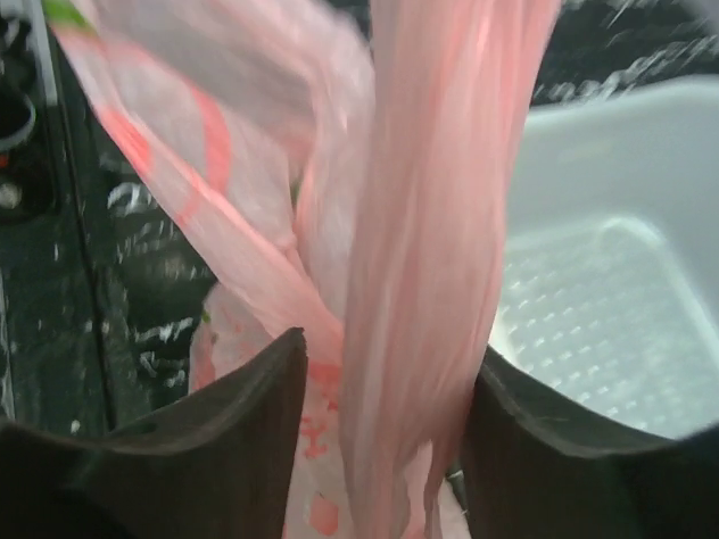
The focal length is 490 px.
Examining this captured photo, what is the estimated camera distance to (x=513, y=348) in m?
0.41

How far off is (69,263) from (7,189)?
0.308 ft

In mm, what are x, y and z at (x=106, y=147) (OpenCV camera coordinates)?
(-237, -115, 473)

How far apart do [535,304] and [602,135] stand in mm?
149

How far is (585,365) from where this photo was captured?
1.329 feet

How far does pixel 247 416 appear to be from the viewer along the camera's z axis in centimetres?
8.4

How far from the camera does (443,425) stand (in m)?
0.12

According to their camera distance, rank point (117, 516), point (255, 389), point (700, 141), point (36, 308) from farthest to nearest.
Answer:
1. point (36, 308)
2. point (700, 141)
3. point (255, 389)
4. point (117, 516)

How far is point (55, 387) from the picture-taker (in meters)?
0.39

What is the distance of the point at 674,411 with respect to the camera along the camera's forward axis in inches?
15.44

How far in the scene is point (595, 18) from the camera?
570 millimetres

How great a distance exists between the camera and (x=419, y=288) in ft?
0.34

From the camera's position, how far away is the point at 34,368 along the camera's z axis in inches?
15.41

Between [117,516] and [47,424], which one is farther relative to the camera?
[47,424]

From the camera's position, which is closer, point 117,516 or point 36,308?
point 117,516

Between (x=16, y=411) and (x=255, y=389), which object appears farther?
(x=16, y=411)

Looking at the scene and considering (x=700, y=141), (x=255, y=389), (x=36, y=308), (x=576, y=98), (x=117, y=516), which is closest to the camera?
(x=117, y=516)

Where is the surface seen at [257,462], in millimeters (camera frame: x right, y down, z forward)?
(-19, 35, 91)

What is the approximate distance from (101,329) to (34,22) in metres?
0.36

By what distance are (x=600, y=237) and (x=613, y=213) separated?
2.7 centimetres

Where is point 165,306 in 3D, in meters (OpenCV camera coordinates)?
(-0.160, 0.031, 0.415)

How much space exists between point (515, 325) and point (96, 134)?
426 mm

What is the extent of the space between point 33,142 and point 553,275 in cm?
49.2
